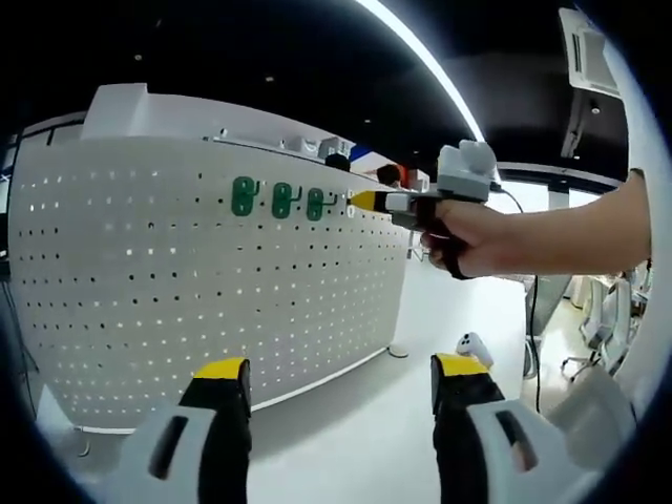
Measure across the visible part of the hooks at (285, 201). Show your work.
Physical size ≈ 4.2 cm
Edge pixels: (285, 218), (287, 184)
Apparent size = √((287 - 285)² + (218 - 184)²) = 34 px
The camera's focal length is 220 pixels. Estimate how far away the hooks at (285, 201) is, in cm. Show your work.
Distance from the camera = focal length × physical size / apparent size = 220 × 4.2 / 34 = 27.2 cm
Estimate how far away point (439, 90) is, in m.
2.030
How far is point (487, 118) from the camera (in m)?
2.325
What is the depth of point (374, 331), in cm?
45.8
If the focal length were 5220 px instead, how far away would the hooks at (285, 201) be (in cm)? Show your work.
Distance from the camera = focal length × physical size / apparent size = 5220 × 4.2 / 34 = 644.8 cm
